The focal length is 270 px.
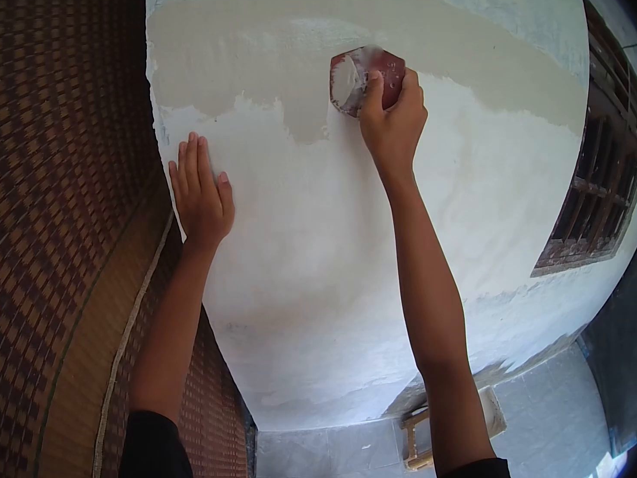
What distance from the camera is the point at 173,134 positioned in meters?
0.312

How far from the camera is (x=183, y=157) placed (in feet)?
1.066

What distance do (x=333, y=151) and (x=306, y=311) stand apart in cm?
34.8

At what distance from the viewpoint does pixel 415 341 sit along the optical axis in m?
0.318

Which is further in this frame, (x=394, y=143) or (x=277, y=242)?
(x=277, y=242)

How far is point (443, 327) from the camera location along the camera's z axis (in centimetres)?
29.0

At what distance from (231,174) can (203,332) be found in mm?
638

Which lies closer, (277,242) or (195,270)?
(195,270)

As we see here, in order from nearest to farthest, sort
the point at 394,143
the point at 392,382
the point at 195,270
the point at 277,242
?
the point at 394,143 < the point at 195,270 < the point at 277,242 < the point at 392,382

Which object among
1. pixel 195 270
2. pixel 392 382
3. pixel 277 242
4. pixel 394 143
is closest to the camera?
pixel 394 143

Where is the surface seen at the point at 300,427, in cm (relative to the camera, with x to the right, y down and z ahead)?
(-6.4, 103.5, 119.0)

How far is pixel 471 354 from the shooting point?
87.1 cm

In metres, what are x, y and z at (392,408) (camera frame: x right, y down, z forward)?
(0.415, 0.869, 1.137)

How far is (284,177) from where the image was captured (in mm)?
381

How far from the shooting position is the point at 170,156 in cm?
32.9

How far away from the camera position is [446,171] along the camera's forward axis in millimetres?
401

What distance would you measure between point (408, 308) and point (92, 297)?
428mm

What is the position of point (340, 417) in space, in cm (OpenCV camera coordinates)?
(14.1, 91.4, 114.2)

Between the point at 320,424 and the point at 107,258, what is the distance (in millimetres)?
1353

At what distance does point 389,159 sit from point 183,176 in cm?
27.5

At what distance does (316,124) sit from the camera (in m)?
0.339

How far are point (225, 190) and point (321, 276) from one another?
24.4cm
